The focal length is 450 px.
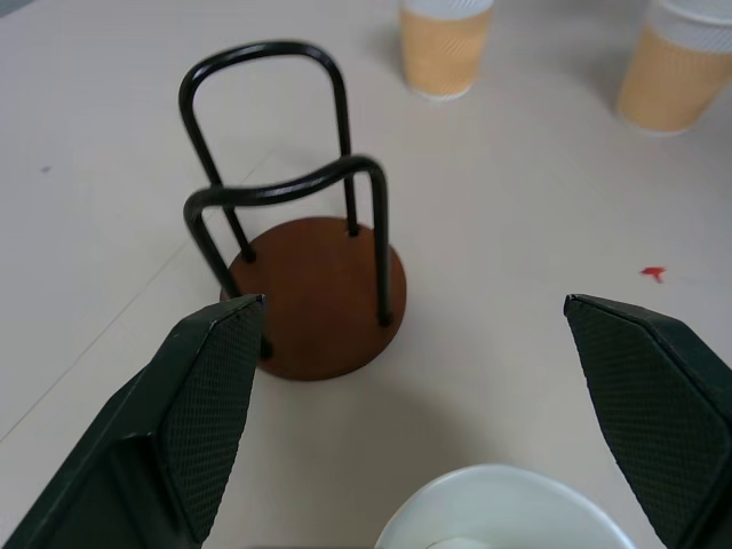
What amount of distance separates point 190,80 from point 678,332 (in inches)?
7.22

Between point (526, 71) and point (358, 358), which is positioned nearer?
point (358, 358)

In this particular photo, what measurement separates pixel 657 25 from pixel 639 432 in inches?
11.61

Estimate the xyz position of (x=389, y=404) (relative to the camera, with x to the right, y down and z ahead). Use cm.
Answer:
(1.1, 6.3, 22.1)

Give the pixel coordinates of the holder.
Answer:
(313, 286)

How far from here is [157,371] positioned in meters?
0.067

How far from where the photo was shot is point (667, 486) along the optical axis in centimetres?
6.9

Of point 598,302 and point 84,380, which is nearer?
point 598,302

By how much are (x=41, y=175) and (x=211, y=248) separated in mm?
270

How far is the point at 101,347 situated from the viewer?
0.839ft

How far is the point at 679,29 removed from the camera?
258 millimetres

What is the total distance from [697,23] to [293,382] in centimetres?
29.8

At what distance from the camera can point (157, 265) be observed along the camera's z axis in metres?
0.282

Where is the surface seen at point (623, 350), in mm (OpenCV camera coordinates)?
(47, 13, 81)

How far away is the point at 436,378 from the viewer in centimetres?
22.6

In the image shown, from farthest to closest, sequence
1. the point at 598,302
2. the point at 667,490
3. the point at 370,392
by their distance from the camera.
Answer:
1. the point at 370,392
2. the point at 598,302
3. the point at 667,490

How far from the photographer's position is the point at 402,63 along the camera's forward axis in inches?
14.73

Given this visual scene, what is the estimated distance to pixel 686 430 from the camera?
0.211 ft
